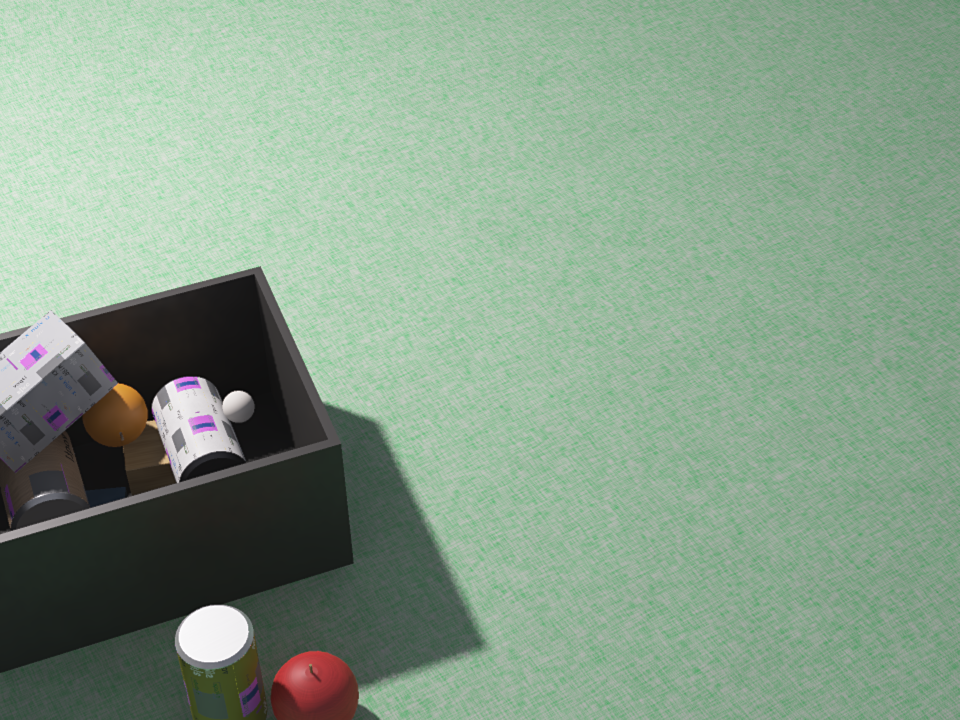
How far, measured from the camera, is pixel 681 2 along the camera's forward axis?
2305 mm

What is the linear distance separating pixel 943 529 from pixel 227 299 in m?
0.74

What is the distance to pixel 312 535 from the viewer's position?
5.105 ft

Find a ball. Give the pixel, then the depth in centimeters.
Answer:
[238,406], 157.1 centimeters

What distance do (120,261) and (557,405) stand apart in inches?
21.73

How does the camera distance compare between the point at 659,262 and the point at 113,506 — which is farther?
the point at 659,262

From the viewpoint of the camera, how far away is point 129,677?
151.5 cm

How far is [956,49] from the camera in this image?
2.21m

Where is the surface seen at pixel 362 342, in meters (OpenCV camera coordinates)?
(-0.129, -0.019, 1.827)

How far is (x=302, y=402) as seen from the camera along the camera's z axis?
1579 mm

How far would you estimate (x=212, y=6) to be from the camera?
7.591ft

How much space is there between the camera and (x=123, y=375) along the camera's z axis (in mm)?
1677

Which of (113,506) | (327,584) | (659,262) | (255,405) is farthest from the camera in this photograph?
(659,262)

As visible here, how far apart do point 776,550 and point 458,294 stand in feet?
1.59

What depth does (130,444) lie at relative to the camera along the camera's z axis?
5.351ft

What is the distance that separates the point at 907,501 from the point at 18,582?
85.2 cm

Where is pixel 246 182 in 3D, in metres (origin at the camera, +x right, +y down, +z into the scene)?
(-0.285, -0.216, 2.031)

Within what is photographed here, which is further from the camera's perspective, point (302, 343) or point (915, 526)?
point (302, 343)
